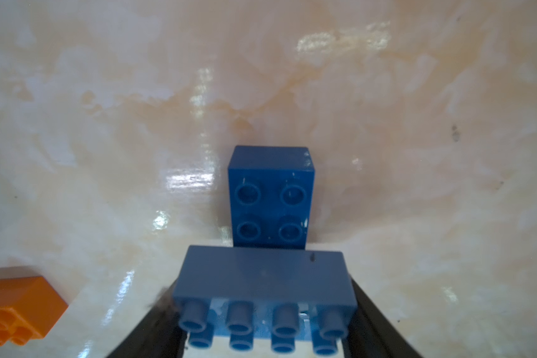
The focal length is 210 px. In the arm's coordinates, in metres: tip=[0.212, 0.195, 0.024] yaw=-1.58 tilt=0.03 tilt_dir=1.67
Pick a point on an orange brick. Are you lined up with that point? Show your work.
Orange brick: pixel (14, 308)
Going straight down, the gripper lands at: (262, 249)
Offset right in the picture ~ -0.139 m
Offset up in the picture ~ -0.033 m
Picture right, in the arm's axes = (cos(yaw), sin(yaw)) = (cos(-1.58), sin(-1.58)) = (-0.009, -1.000)
Picture up, in the arm's axes = (-sin(yaw), cos(yaw)) = (1.000, -0.009)
Move = offset right * picture right + offset up * picture up = -0.139 * (-0.009, -1.000) + (-0.033) * (1.000, -0.009) = (-0.032, 0.139) m
Goal = tip + move = (0.212, 0.195) + (-0.032, 0.139) = (0.180, 0.334) m
Length of the move = sqrt((-0.032)**2 + 0.139**2) = 0.143 m
Lined up (within 0.02 m)? 0.143 >= 0.02, so no
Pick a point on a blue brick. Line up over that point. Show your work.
Blue brick: pixel (270, 173)
Going straight down, the gripper lands at: (262, 249)
Offset right in the picture ~ 0.004 m
Offset up in the picture ~ 0.053 m
Picture right, in the arm's axes = (cos(yaw), sin(yaw)) = (cos(-1.58), sin(-1.58)) = (-0.009, -1.000)
Picture up, in the arm's axes = (-sin(yaw), cos(yaw)) = (1.000, -0.009)
Move = offset right * picture right + offset up * picture up = 0.004 * (-0.009, -1.000) + 0.053 * (1.000, -0.009) = (0.053, -0.004) m
Goal = tip + move = (0.212, 0.195) + (0.053, -0.004) = (0.265, 0.191) m
Length of the move = sqrt(0.053**2 + (-0.004)**2) = 0.053 m
Already lined up (within 0.02 m)? 0.053 >= 0.02, so no
